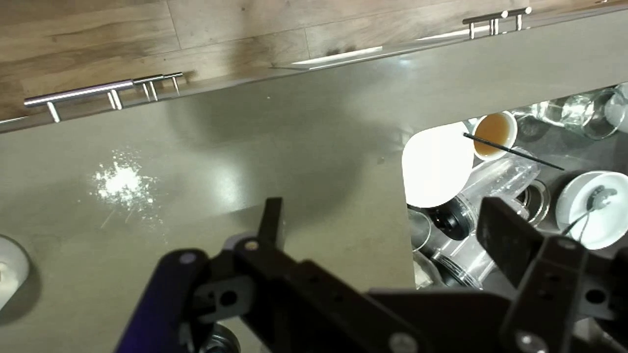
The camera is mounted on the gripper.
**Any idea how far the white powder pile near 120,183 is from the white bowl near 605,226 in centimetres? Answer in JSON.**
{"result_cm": 89}

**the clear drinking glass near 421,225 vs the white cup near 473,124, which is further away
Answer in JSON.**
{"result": "clear drinking glass"}

